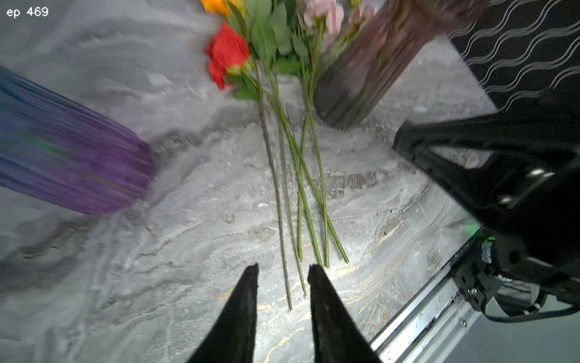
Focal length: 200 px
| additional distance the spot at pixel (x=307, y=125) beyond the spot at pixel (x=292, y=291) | 7 cm |
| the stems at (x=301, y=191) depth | 33 cm |
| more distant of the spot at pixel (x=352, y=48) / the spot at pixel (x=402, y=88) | the spot at pixel (x=402, y=88) |
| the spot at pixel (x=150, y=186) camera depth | 28 cm |
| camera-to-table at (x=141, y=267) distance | 26 cm |
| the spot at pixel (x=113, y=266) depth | 25 cm |
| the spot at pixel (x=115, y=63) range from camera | 31 cm |
